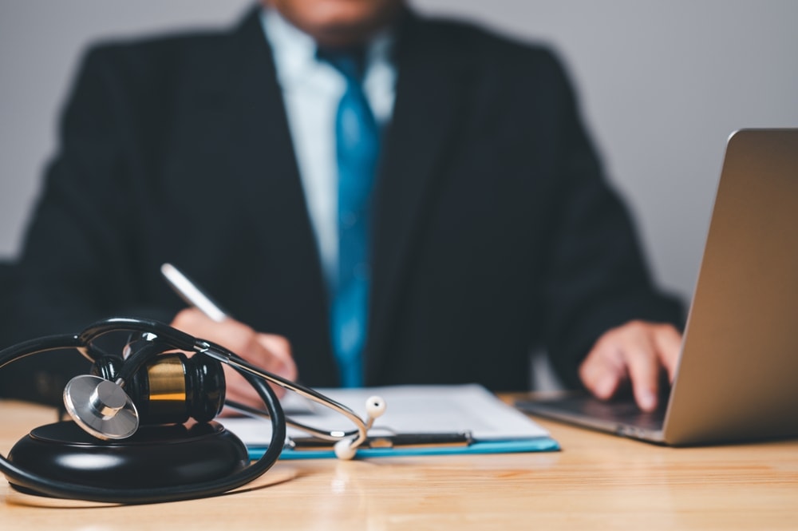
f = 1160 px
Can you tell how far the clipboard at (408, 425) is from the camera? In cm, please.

Around 84.6cm.

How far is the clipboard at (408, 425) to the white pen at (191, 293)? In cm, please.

Around 20.7cm.

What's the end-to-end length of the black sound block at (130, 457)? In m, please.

I'd put the black sound block at (130, 457) at 0.140m.

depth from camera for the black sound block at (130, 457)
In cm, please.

It's roughly 67.4cm from the lens.

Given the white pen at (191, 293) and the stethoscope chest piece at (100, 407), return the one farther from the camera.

The white pen is the more distant one.

